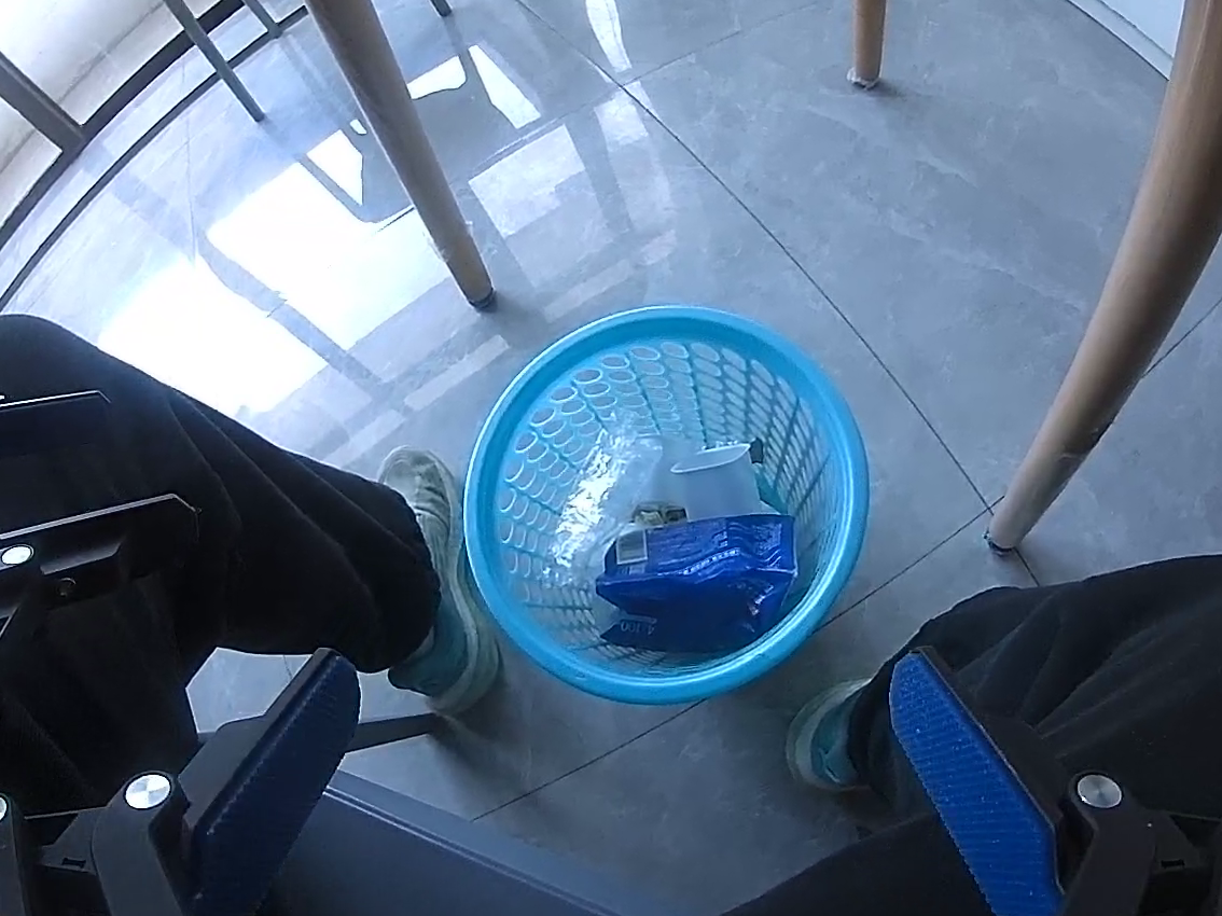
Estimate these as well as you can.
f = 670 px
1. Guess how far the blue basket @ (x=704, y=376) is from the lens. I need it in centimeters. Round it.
About 49 centimeters
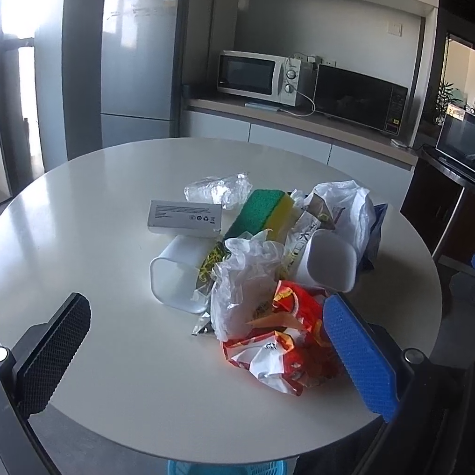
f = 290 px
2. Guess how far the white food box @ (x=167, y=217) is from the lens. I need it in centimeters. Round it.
About 27 centimeters
